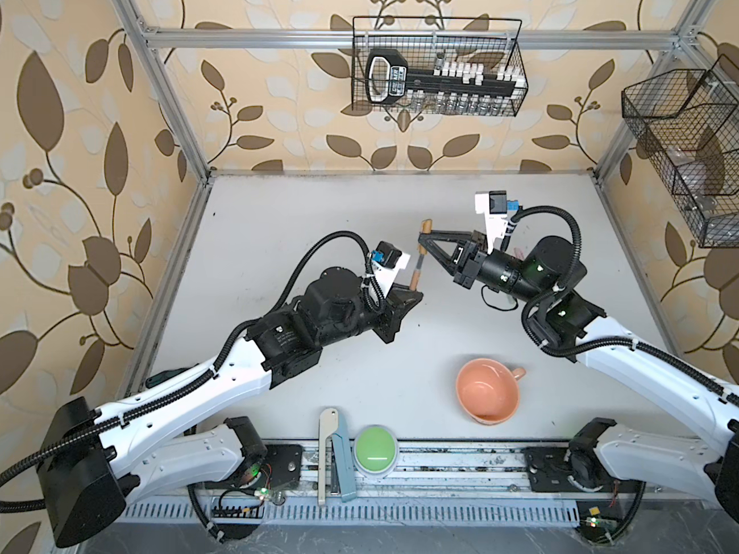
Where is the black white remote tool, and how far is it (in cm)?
(389, 79), 85.3 cm
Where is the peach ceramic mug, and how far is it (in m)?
(488, 390), 0.833 m
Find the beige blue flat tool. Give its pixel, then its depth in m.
(333, 427), 0.765 m
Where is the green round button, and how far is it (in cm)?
(377, 450), 75.0 cm
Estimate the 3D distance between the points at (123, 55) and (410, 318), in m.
0.818
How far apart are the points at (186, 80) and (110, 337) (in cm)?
61.7
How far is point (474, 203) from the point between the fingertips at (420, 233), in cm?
10.1
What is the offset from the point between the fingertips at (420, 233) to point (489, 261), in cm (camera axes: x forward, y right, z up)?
-4.6, 9.8, -3.9
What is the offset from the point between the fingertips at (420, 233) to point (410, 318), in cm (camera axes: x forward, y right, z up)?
2.6, -1.4, -14.2
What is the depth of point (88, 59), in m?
0.790
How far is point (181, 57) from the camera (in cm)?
99.6
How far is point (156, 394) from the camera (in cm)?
45.7
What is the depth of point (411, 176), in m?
1.227
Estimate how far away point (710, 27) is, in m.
0.876
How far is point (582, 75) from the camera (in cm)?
101.9
